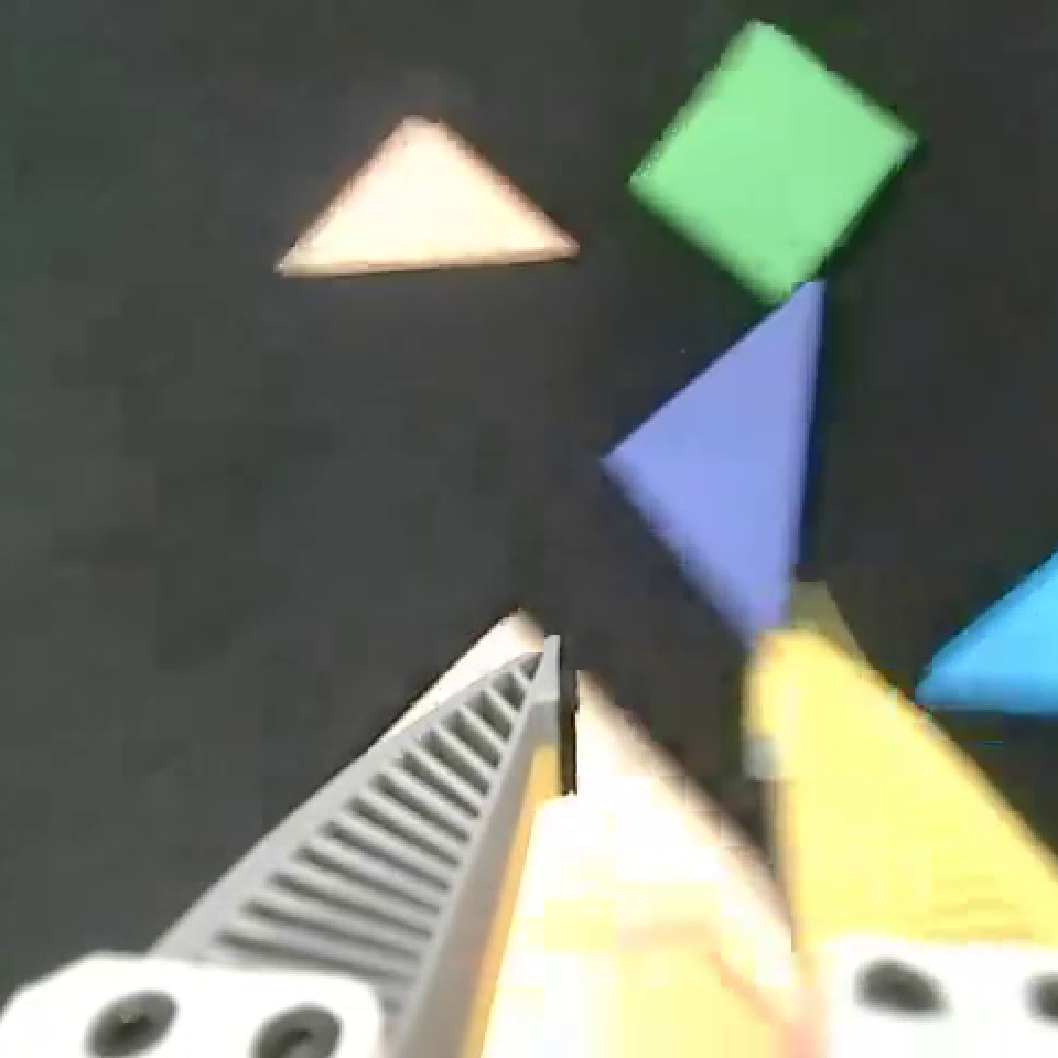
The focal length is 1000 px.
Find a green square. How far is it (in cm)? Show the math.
Location: (772, 155)
Endpoints: (705, 254), (837, 75)
Size in pixels = √((837 - 705)² + (254 - 75)²) = 222 px
Actual size ≈ 3.7 cm
Distance from the camera = focal length × actual size / size in pixels = 1000 × 3.7 / 222 = 16.7 cm
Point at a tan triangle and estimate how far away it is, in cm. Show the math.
Location: (419, 210)
Endpoints: (419, 117), (429, 266)
Size in pixels = √((429 - 419)² + (266 - 117)²) = 149 px
Actual size ≈ 2.8 cm
Distance from the camera = focal length × actual size / size in pixels = 1000 × 2.8 / 149 = 18.8 cm
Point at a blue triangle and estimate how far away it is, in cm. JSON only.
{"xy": [1048, 653], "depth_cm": 18.0}
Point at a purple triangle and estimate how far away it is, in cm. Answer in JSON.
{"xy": [728, 463], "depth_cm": 17.9}
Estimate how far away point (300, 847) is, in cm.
8.9
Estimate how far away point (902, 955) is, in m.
0.076
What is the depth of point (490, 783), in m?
0.099
